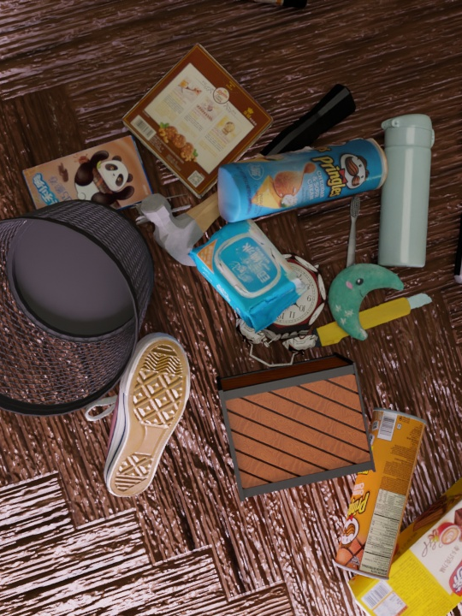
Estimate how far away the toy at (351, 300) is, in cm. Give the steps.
Edges: (385, 267), (340, 326)
Actual size across the view ≈ 10.2 cm
Apparent size = √((385 - 340)² + (326 - 267)²) = 74 px
Focal length ≈ 790 px
Depth = focal length · actual size / apparent size = 790 · 10.2 / 74 = 108.9 cm
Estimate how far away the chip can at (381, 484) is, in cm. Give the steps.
Edges: (401, 412), (359, 574)
Actual size across the view ≈ 22.6 cm
Apparent size = √((401 - 359)² + (574 - 412)²) = 167 px
Depth = focal length · actual size / apparent size = 790 · 22.6 / 167 = 106.9 cm
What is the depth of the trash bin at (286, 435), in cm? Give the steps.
Edges: (227, 437), (365, 408)
Actual size across the view ≈ 18.5 cm
Apparent size = √((365 - 227)² + (437 - 408)²) = 141 px
Depth = focal length · actual size / apparent size = 790 · 18.5 / 141 = 103.7 cm
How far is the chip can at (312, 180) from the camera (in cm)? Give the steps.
Edges: (218, 195), (386, 162)
Actual size across the view ≈ 22.1 cm
Apparent size = √((386 - 218)² + (195 - 162)²) = 171 px
Depth = focal length · actual size / apparent size = 790 · 22.1 / 171 = 102.1 cm
